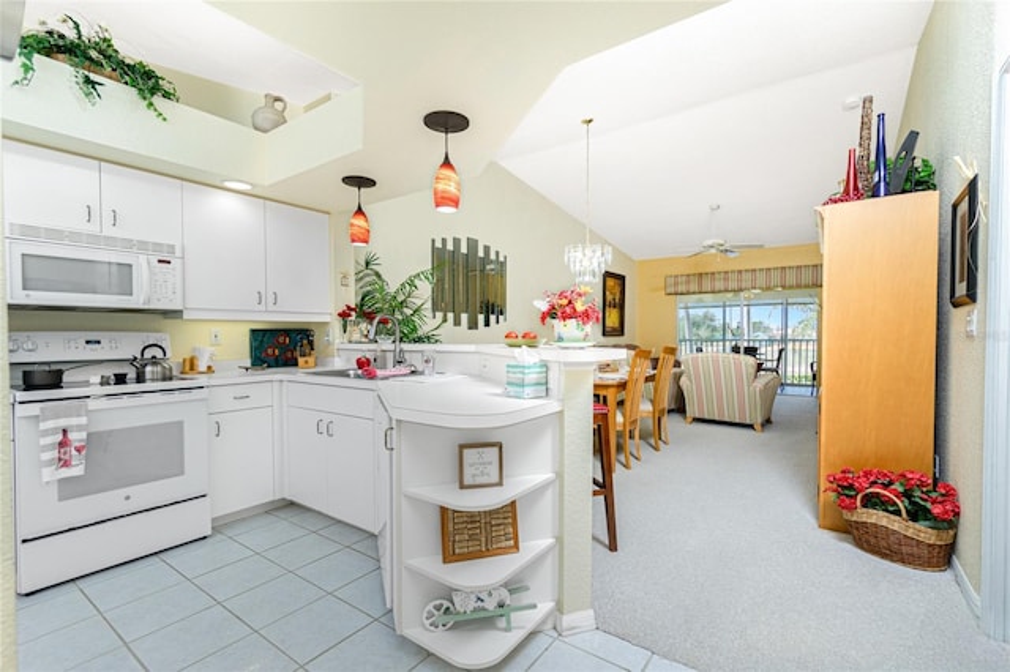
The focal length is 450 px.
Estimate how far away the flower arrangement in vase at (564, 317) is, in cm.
234.4
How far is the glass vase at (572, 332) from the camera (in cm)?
233.4
